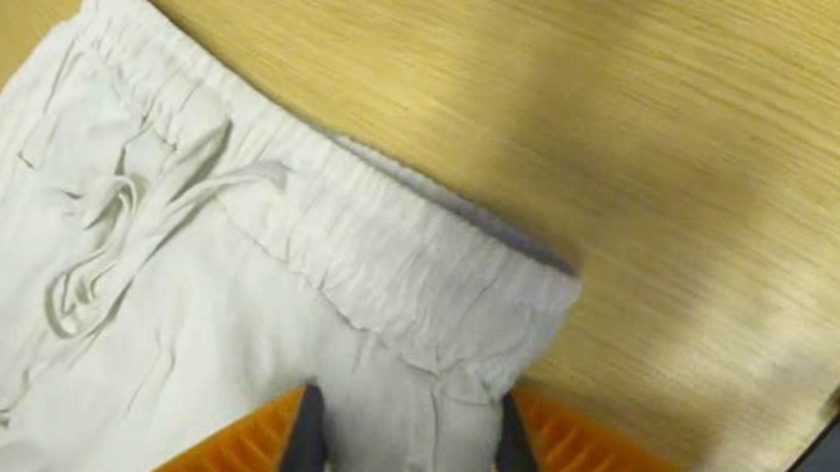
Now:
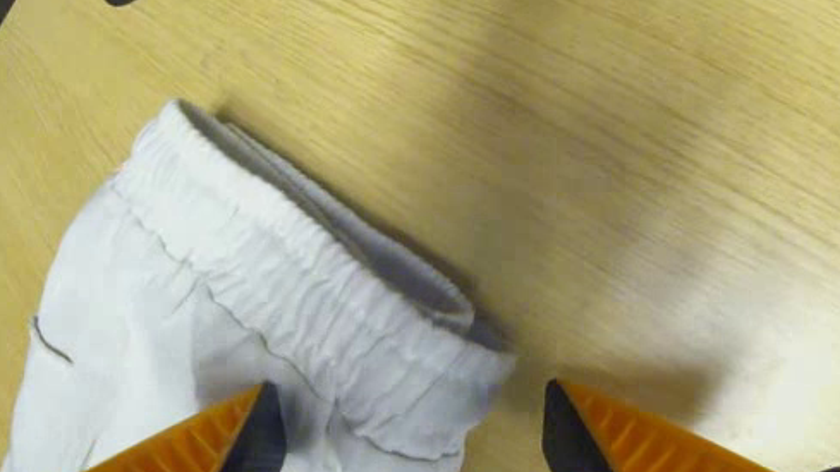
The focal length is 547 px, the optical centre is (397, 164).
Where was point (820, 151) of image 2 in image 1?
out of view
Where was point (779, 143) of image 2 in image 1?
out of view
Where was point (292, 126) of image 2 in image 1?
out of view
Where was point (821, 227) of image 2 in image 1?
out of view
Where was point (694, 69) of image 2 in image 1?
out of view
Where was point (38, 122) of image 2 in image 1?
[11, 26]
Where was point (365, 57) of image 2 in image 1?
out of view
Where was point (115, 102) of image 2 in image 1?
out of view
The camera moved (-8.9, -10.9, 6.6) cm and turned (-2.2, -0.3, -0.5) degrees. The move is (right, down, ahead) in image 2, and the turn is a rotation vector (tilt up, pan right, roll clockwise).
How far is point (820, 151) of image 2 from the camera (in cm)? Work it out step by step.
Match in image 1: out of view, so can't triangulate
Depth by eye ≈ 11.9 cm
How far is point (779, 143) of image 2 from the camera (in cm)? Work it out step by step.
Match in image 1: out of view, so can't triangulate
Depth by eye ≈ 12.5 cm
